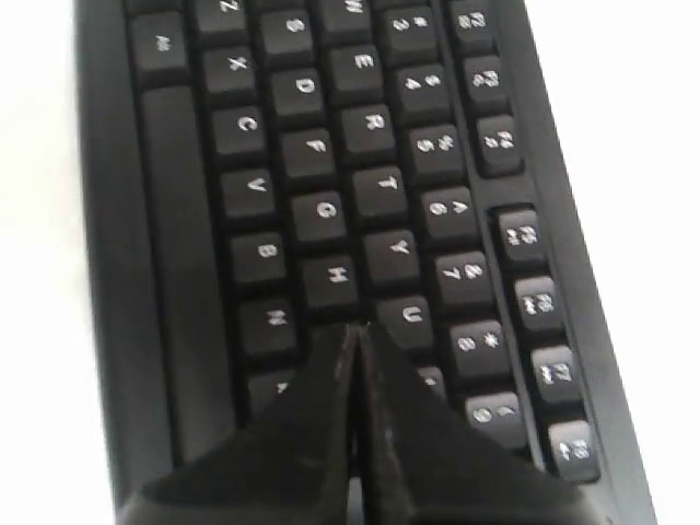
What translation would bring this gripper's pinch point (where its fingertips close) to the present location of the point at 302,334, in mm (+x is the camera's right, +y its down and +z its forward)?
(-14, -8, 28)

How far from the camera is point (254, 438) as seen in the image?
7.2 cm

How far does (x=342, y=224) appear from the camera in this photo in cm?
15.4

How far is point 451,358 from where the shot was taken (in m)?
0.147

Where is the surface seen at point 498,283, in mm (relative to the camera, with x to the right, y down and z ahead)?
(42, 12, 154)

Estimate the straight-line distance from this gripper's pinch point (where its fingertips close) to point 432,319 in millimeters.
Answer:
40

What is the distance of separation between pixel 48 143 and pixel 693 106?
212 millimetres

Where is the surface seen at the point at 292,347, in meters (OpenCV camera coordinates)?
(-0.015, 0.029, 0.147)

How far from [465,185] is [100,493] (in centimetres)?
13.8

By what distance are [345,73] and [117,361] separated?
0.105m

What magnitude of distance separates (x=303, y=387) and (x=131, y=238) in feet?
0.299

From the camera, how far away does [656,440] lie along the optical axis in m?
0.164

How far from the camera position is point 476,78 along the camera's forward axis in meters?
0.162

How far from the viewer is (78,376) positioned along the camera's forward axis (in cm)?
16.1

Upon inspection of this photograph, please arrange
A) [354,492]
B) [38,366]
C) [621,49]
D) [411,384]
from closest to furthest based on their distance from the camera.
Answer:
[411,384] → [354,492] → [38,366] → [621,49]

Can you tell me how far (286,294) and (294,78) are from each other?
65 millimetres

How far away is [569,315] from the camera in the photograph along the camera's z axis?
15.2 centimetres

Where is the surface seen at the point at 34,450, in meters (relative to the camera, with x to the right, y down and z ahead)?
(-0.091, 0.061, 0.157)

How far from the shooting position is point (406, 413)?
78 millimetres

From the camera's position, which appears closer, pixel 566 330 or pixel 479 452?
pixel 479 452

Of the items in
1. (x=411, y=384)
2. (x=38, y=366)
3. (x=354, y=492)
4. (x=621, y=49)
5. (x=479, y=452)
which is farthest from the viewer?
(x=621, y=49)

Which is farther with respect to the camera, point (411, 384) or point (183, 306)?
point (183, 306)

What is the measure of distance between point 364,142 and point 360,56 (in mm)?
27

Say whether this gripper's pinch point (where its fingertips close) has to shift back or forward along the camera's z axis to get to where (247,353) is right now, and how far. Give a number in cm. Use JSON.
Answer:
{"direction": "forward", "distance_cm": 2.7}

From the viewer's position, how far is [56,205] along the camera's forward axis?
0.170 m

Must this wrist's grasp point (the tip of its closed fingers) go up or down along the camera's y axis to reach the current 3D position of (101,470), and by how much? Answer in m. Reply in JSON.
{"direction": "down", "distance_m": 0.033}
